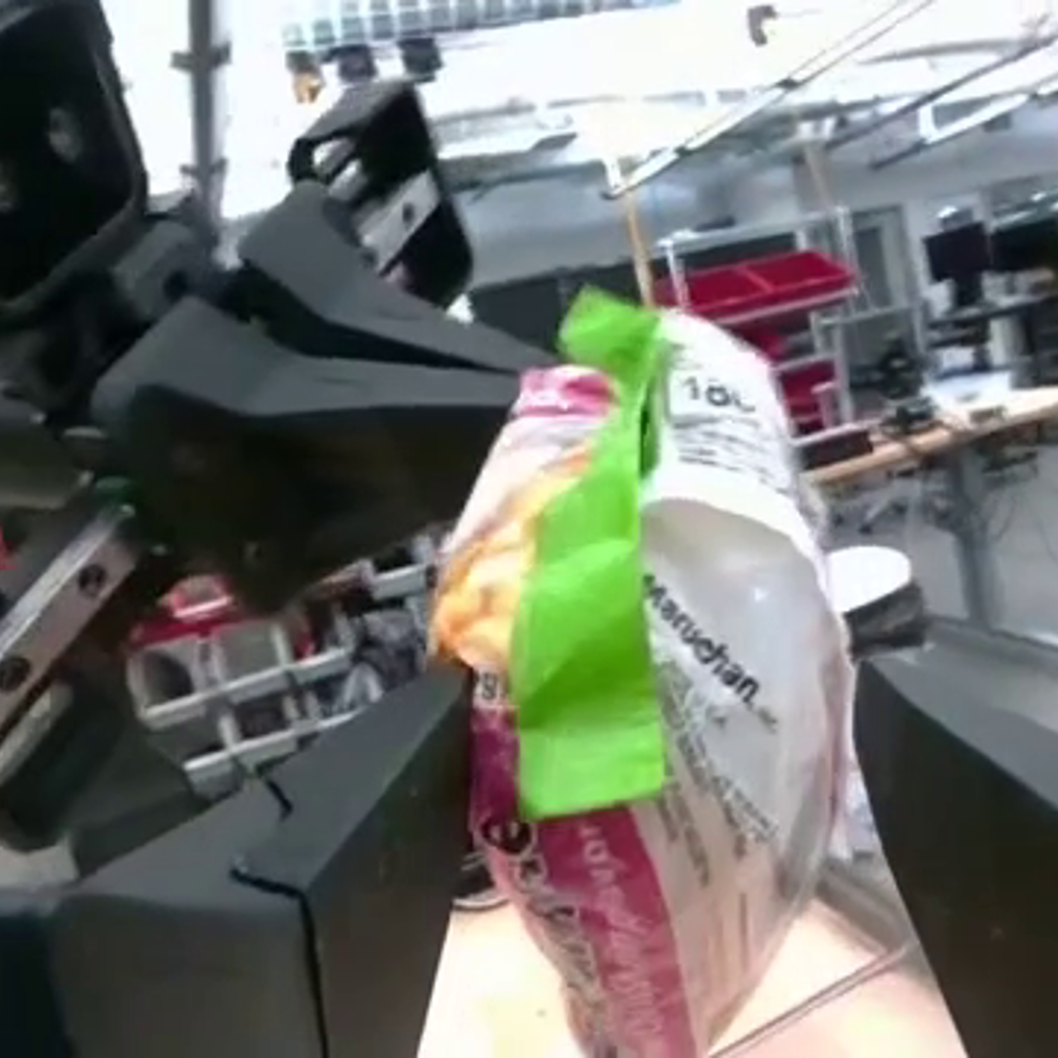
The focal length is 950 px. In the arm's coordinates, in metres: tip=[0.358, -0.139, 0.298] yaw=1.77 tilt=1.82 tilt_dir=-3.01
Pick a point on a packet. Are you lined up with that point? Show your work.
Packet: pixel (653, 662)
Going straight down, the gripper lands at: (666, 701)
Gap right in the image ≈ -0.001 m
Gap up in the image ≈ -0.013 m, ignoring height (the point only appears above the landing spot because of the viewpoint)
Image right, in the arm's axes = (cos(yaw), sin(yaw)) = (cos(1.77), sin(1.77)) = (-0.198, 0.980)
Image up, in the arm's axes = (-sin(yaw), cos(yaw)) = (-0.980, -0.198)
Move = gap right × image right + gap up × image up = -0.001 × (-0.198, 0.980) + (-0.013) × (-0.980, -0.198) = (0.013, 0.002) m
Goal = tip + move = (0.358, -0.139) + (0.013, 0.002) = (0.371, -0.137) m
Length of the move = √(0.013² + 0.002²) = 0.013 m
Lined up (within 0.02 m)? 0.013 < 0.02, so yes
